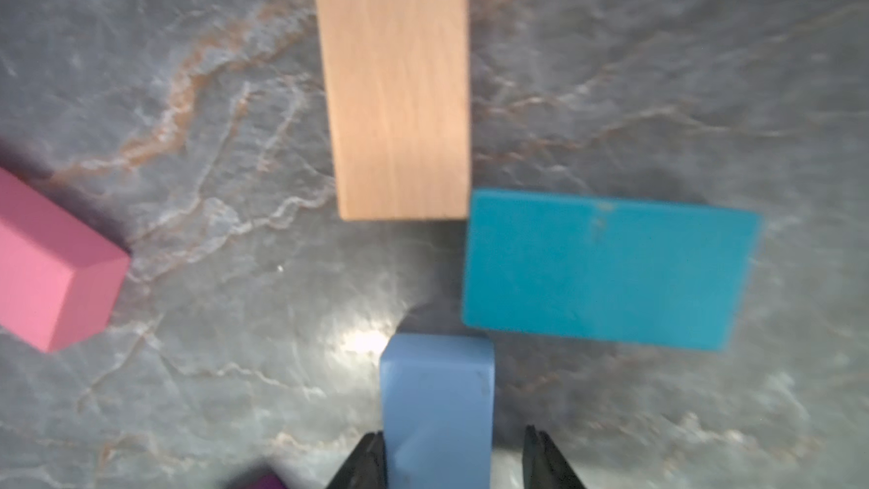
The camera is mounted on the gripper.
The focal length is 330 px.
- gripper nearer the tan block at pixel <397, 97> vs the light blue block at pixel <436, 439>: the light blue block
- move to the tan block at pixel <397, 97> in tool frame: 0.5 in to the left / 3.4 in up / 0.5 in forward
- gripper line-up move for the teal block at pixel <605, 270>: 1.3 in to the right / 2.2 in up
